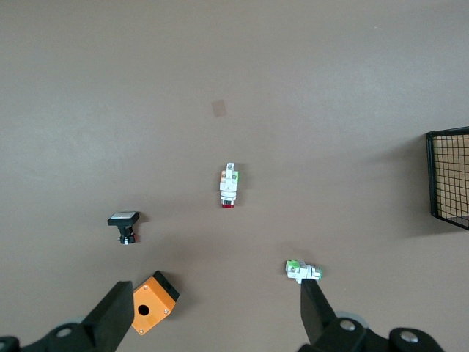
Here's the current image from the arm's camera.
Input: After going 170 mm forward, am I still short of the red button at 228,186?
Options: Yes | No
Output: Yes
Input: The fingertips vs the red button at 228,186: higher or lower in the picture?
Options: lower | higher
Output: lower
